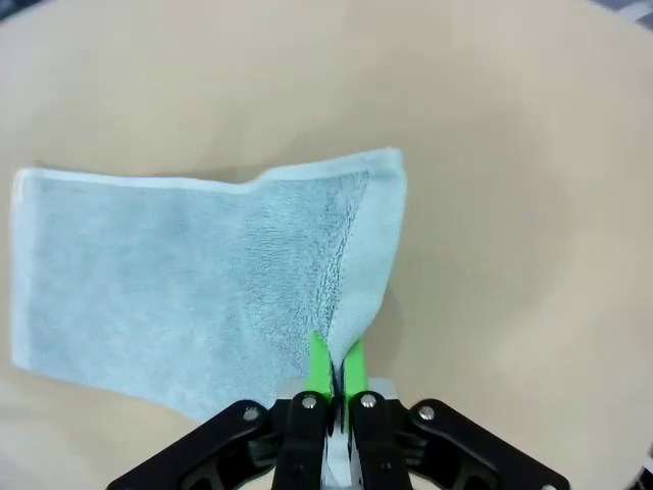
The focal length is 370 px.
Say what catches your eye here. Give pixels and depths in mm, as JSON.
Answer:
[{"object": "towel", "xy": [194, 265], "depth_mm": 255}]

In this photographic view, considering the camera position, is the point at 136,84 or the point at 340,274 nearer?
the point at 340,274

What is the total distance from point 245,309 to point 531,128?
255 millimetres

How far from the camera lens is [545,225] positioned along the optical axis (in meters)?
0.261

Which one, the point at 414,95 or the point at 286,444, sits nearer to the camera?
the point at 286,444

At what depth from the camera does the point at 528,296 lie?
0.884 ft

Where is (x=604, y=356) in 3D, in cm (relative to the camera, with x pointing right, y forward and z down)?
(27.2, 28.2, 10.4)

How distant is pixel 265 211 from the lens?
9.44 inches

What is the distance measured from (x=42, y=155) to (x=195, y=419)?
0.262m

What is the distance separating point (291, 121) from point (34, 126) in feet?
0.768

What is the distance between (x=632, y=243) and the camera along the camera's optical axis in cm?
26.6

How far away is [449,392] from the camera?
28.0 cm

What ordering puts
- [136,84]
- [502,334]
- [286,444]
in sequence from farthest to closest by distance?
[502,334] → [136,84] → [286,444]

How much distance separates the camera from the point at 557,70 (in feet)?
0.795

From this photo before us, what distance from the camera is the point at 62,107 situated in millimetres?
237

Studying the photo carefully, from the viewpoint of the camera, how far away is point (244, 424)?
0.301ft

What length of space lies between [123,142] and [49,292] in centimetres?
14.9

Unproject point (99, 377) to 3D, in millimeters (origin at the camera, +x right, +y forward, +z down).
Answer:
(-202, 269, 111)
